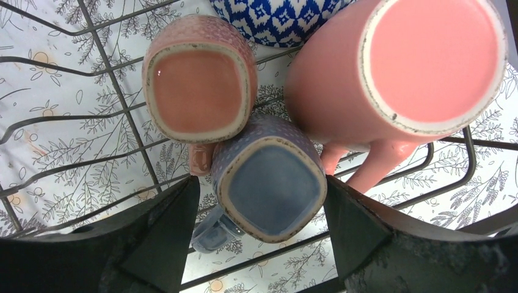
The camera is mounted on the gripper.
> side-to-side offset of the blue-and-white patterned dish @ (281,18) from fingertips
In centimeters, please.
My estimate is 1.3 centimeters to the right.
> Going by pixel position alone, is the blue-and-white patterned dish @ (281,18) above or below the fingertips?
In the 2D image, the blue-and-white patterned dish @ (281,18) is above the fingertips.
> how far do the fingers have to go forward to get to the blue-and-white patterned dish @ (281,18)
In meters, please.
Close to 0.083 meters.
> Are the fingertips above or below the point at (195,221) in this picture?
In the picture, the fingertips are above the point at (195,221).
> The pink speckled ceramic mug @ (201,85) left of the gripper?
Yes.
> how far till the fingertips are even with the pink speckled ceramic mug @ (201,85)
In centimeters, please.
About 0.8 centimeters.
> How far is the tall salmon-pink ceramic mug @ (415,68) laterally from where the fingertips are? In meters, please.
Best guess: 0.057 meters to the right.
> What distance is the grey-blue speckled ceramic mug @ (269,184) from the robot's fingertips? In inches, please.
1.5 inches.
